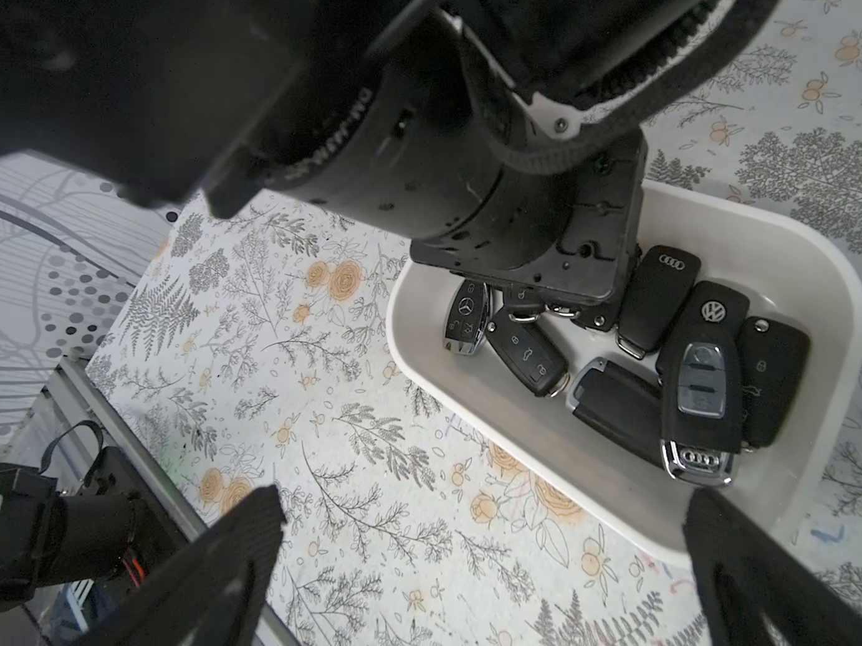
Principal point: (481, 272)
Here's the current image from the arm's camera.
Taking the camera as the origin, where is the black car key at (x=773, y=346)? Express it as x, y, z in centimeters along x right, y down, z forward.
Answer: (16.1, 3.8, 23.2)
